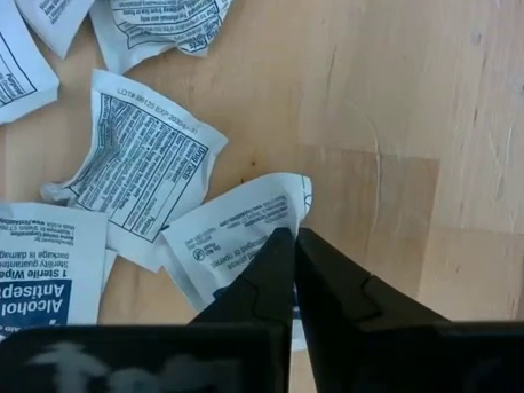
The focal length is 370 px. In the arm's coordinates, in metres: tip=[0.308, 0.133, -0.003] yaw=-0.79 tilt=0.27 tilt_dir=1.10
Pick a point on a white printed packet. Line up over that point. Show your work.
White printed packet: pixel (155, 16)
Going straight down, the gripper lands at: (301, 244)
Error right in the picture ~ -0.040 m
Error up in the picture ~ 0.065 m
Picture right, in the arm's axes = (cos(yaw), sin(yaw)) = (cos(-0.79), sin(-0.79)) = (0.704, -0.710)
Picture up, in the arm's axes = (-sin(yaw), cos(yaw)) = (0.710, 0.704)
Move = error right * picture right + error up * picture up = -0.040 * (0.704, -0.710) + 0.065 * (0.710, 0.704) = (0.018, 0.074) m
Goal = tip + move = (0.308, 0.133) + (0.018, 0.074) = (0.326, 0.207) m
Distance to move = sqrt(0.018**2 + 0.074**2) = 0.076 m
Lined up already (within 0.02 m)? 0.076 >= 0.02, so no
